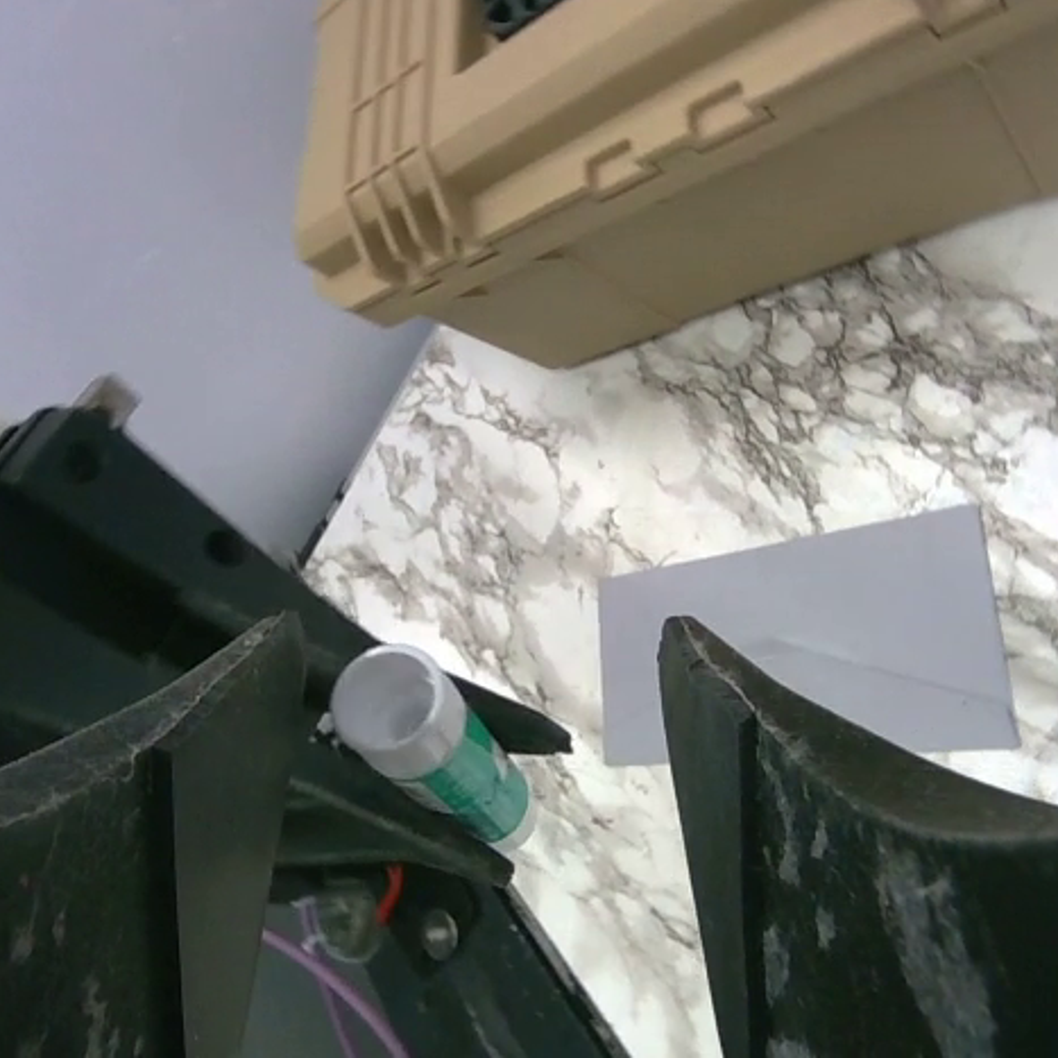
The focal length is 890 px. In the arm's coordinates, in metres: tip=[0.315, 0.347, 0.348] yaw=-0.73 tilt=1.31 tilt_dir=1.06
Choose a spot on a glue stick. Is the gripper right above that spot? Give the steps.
Glue stick: at (399, 712)
Spot straight below the gripper: (1006, 762)
Offset right in the picture ~ -0.011 m
Offset up in the picture ~ -0.013 m, after correcting for the viewing angle (in raw pixels, the point is above the landing spot)
Picture right, in the arm's axes = (cos(yaw), sin(yaw)) = (cos(-0.73), sin(-0.73)) = (0.745, -0.667)
Picture up, in the arm's axes = (-sin(yaw), cos(yaw)) = (0.667, 0.745)
Move = offset right * picture right + offset up * picture up = -0.011 * (0.745, -0.667) + (-0.013) * (0.667, 0.745) = (-0.017, -0.002) m
Target = tip + move = (0.315, 0.347) + (-0.017, -0.002) = (0.298, 0.345) m
Distance to move = sqrt((-0.017)**2 + (-0.002)**2) = 0.017 m
Lined up (within 0.02 m)? 0.017 < 0.02, so yes
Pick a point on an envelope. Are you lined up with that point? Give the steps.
Envelope: at (873, 617)
Spot straight below the gripper: (1006, 762)
Offset right in the picture ~ -0.046 m
Offset up in the picture ~ 0.073 m
Picture right, in the arm's axes = (cos(yaw), sin(yaw)) = (cos(-0.73), sin(-0.73)) = (0.745, -0.667)
Picture up, in the arm's axes = (-sin(yaw), cos(yaw)) = (0.667, 0.745)
Move = offset right * picture right + offset up * picture up = -0.046 * (0.745, -0.667) + 0.073 * (0.667, 0.745) = (0.014, 0.085) m
Target = tip + move = (0.315, 0.347) + (0.014, 0.085) = (0.329, 0.432) m
Distance to move = sqrt(0.014**2 + 0.085**2) = 0.086 m
Lined up (within 0.02 m)? 0.086 >= 0.02, so no
